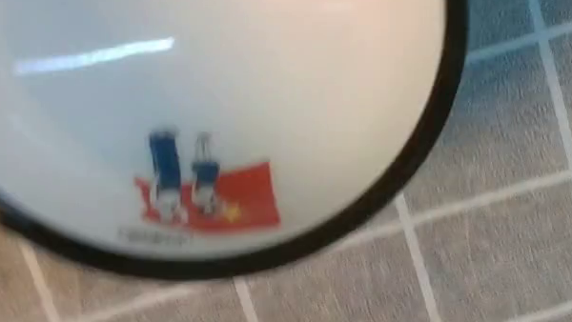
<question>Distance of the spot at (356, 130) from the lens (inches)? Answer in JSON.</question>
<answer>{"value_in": 7.0}</answer>
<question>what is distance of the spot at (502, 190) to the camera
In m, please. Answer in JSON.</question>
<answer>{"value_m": 0.225}</answer>
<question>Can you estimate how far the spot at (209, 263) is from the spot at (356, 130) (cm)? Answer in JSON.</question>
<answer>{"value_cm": 4.0}</answer>
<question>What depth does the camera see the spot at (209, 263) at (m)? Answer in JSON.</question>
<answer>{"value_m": 0.178}</answer>
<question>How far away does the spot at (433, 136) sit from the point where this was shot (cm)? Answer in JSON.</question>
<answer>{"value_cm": 16.9}</answer>
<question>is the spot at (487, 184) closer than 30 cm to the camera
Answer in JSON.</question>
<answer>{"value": true}</answer>
